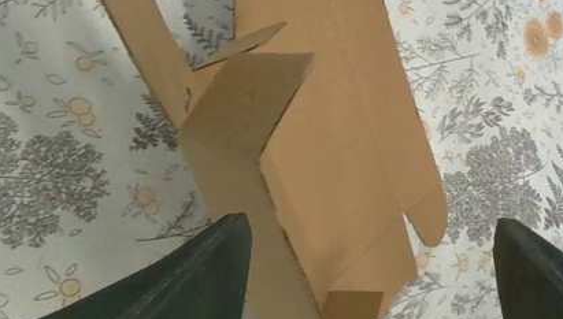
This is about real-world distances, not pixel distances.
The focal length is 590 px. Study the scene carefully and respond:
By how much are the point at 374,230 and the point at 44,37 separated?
24.4 cm

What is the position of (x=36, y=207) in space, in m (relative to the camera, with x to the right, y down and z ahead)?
(-0.122, 0.024, 0.325)

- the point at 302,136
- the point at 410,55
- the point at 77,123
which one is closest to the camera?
the point at 77,123

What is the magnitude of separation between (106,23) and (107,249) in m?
0.126

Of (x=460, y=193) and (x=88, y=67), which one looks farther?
(x=460, y=193)

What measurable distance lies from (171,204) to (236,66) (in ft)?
0.545

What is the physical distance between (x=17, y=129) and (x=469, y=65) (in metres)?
0.354

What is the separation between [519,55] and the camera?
1.776 feet

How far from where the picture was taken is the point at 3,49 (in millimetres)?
325

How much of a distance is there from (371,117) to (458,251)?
0.459ft

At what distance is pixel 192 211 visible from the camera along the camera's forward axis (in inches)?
14.39

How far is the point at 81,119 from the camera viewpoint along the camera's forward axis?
0.340 metres

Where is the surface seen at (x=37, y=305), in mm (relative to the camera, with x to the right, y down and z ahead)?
(-120, 74, 321)

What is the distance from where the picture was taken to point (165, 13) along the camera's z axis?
367 mm

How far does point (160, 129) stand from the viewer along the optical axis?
0.361m

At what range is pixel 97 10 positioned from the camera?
350mm

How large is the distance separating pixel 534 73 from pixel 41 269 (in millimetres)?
457

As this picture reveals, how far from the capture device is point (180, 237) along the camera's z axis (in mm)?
360

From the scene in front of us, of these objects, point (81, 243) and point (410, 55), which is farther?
point (410, 55)

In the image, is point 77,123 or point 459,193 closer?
point 77,123

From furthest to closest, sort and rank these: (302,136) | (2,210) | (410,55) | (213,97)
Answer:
(410,55)
(302,136)
(2,210)
(213,97)

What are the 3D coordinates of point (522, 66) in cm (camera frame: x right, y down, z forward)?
(23.4, -9.1, 54.2)

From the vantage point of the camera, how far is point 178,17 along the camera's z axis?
0.372m
